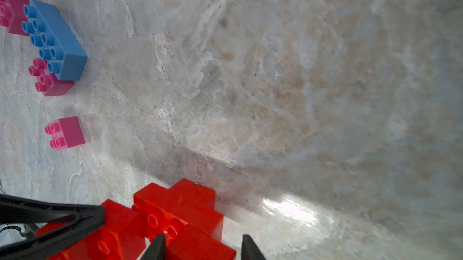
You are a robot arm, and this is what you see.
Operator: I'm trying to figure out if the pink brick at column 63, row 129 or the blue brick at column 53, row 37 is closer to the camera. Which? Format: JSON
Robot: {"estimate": "blue brick"}
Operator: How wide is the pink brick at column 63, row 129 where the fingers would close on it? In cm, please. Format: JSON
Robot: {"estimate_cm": 3.4}
